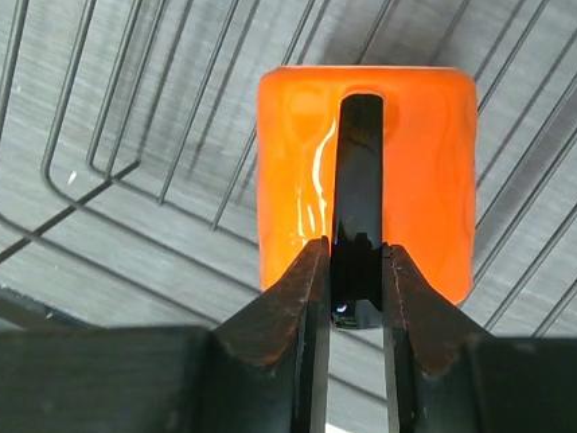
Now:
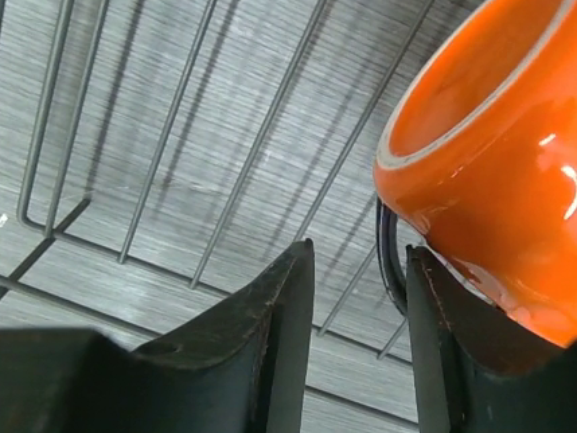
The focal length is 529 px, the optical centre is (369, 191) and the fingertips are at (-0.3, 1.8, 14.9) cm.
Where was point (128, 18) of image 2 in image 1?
[179, 14]
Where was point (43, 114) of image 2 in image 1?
[111, 89]
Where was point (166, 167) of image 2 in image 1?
[199, 133]
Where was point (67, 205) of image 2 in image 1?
[122, 164]
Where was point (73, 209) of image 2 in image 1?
[126, 167]
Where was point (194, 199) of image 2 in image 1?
[219, 161]
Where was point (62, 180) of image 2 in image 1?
[119, 143]
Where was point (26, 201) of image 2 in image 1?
[91, 158]
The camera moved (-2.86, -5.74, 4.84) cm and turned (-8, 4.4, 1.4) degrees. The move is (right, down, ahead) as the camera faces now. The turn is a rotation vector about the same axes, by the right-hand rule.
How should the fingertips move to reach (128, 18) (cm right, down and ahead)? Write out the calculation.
Match in image 1: (179, 14)
Lens distortion: small
Without the rotation = (179, 14) rotated by (8, -4.4, -1.4) degrees = (113, -75)
Shift in y = -75 - 18 = -93 px
Pixels from centre = -75 - 191 = -266 px
Depth = (focal length × move down - pixels from centre × move ahead) / shift = (529 × (-5.74) - (-266) × 4.84) / (-93) = (-3036.46 - (-1287.44)) / (-93) = -1749.02 / (-93) = 18.8 cm
Right of the camera = (x - centre x) × depth / focal length = (128 - 369) × 18.8 / 529 = -8.6 cm
Down from the camera = (y - centre y) × depth / focal length = (18 - 191) × 18.8 / 529 = -6.1 cm
Offset = (right, down, depth) - fingertips = (-8.6, -6.1, 18.8) - (-0.3, 1.8, 14.9) = (-8.3, -7.9, 3.9) cm
Would closing now pinch that exact spot? no
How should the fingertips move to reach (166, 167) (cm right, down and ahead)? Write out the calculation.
Match in image 1: (199, 133)
Lens distortion: small
Without the rotation = (199, 133) rotated by (8, -4.4, -1.4) degrees = (145, 59)
Shift in y = 59 - 167 = -108 px
Pixels from centre = 59 - 191 = -132 px
Depth = (focal length × move down - pixels from centre × move ahead) / shift = (529 × (-5.74) - (-132) × 4.84) / (-108) = (-3036.46 - (-638.88)) / (-108) = -2397.58 / (-108) = 22.2 cm
Right of the camera = (x - centre x) × depth / focal length = (166 - 369) × 22.2 / 529 = -8.5 cm
Down from the camera = (y - centre y) × depth / focal length = (167 - 191) × 22.2 / 529 = -1.0 cm
Offset = (right, down, depth) - fingertips = (-8.5, -1.0, 22.2) - (-0.3, 1.8, 14.9) = (-8.2, -2.8, 7.3) cm
Would closing now pinch that exact spot? no
